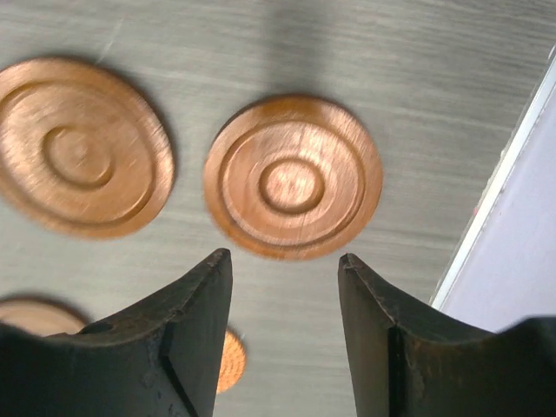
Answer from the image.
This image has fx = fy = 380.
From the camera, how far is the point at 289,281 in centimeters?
28.1 cm
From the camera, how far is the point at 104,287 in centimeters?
28.1 cm
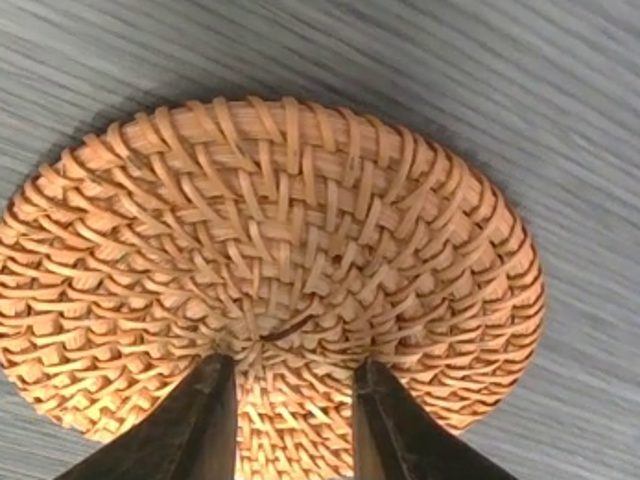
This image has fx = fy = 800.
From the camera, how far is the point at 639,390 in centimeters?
17.1 cm
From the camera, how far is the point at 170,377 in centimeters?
15.1 cm
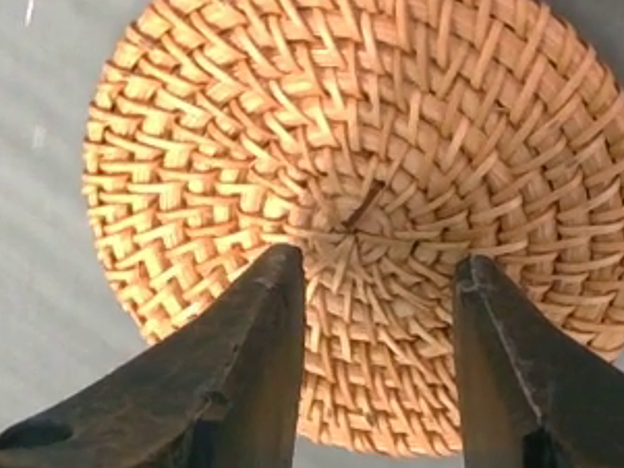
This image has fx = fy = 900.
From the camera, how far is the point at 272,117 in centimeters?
14.6 cm
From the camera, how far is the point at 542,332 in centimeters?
10.4 cm
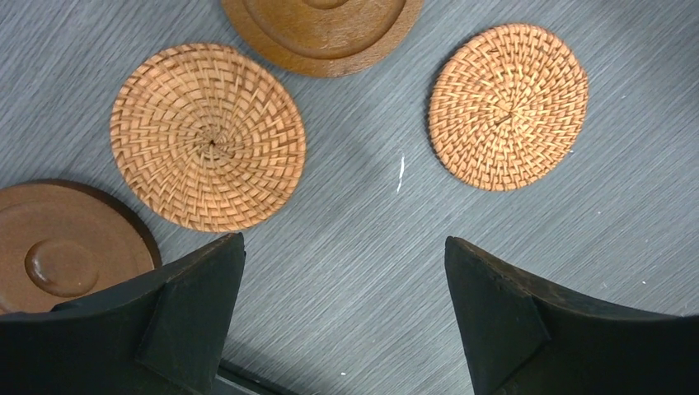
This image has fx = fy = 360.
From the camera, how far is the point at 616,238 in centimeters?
25.7 cm
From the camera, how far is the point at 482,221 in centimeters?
24.1 cm
